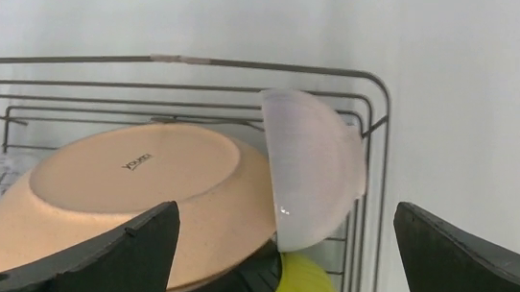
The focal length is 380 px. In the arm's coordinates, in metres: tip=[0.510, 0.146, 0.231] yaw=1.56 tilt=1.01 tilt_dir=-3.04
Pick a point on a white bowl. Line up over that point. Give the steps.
White bowl: pixel (316, 152)
Going straight down, the gripper lands at: (310, 203)
Error right in the picture ≈ 0.005 m
Error up in the picture ≈ 0.031 m
Picture right, in the arm's axes = (cos(yaw), sin(yaw)) = (cos(1.56), sin(1.56)) = (0.011, 1.000)
Picture up, in the arm's axes = (-sin(yaw), cos(yaw)) = (-1.000, 0.011)
Move = error right · picture right + error up · picture up = 0.005 · (0.011, 1.000) + 0.031 · (-1.000, 0.011) = (-0.031, 0.005) m
Goal = tip + move = (0.510, 0.146) + (-0.031, 0.005) = (0.479, 0.151) m
Distance to move = √((-0.031)² + 0.005²) = 0.031 m
Lined up before moving (within 0.02 m)? 0.031 ≥ 0.02, so no
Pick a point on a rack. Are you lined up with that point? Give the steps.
Rack: pixel (40, 104)
Going straight down, the gripper lands at: (310, 203)
Error right in the picture ≈ -0.313 m
Error up in the picture ≈ 0.109 m
Picture right, in the arm's axes = (cos(yaw), sin(yaw)) = (cos(1.56), sin(1.56)) = (0.011, 1.000)
Picture up, in the arm's axes = (-sin(yaw), cos(yaw)) = (-1.000, 0.011)
Move = error right · picture right + error up · picture up = -0.313 · (0.011, 1.000) + 0.109 · (-1.000, 0.011) = (-0.112, -0.312) m
Goal = tip + move = (0.510, 0.146) + (-0.112, -0.312) = (0.398, -0.166) m
Distance to move = √((-0.112)² + (-0.312)²) = 0.331 m
Lined up (within 0.02 m)? 0.331 ≥ 0.02, so no
